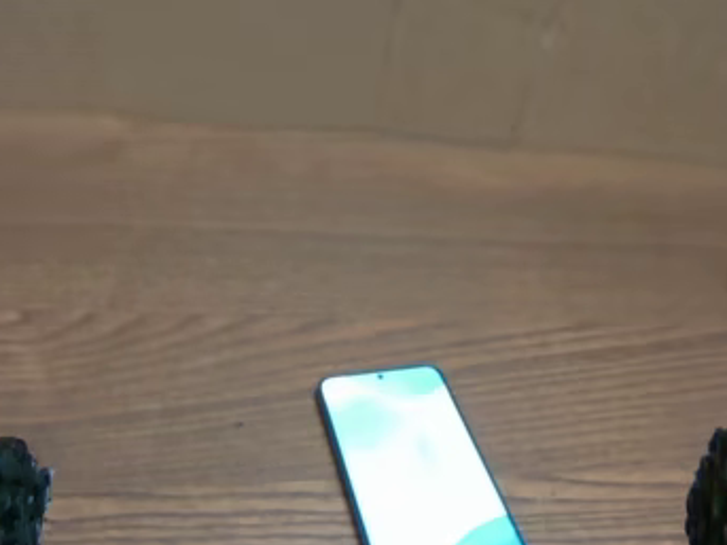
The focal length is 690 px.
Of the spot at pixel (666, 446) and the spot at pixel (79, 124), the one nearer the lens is the spot at pixel (666, 446).
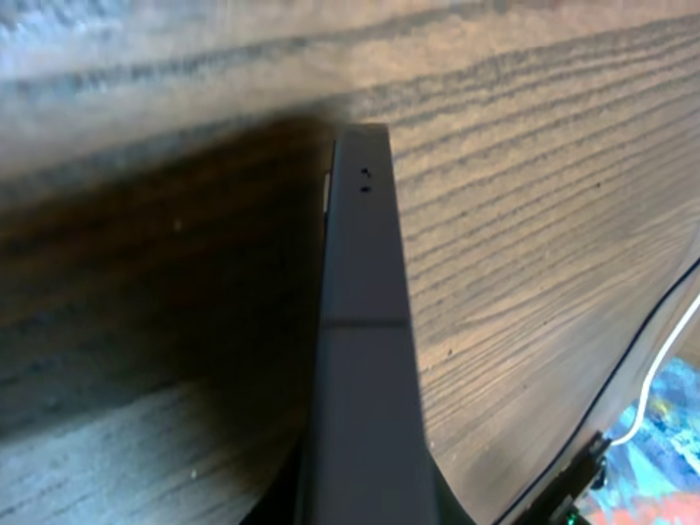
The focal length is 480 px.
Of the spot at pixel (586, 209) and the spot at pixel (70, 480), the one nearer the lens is the spot at pixel (70, 480).
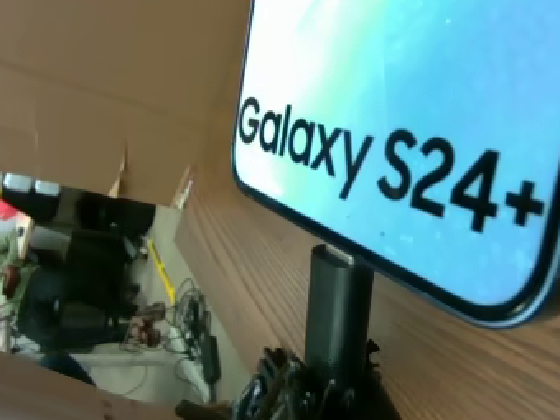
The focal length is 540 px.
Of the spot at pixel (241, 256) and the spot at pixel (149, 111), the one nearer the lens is the spot at pixel (241, 256).
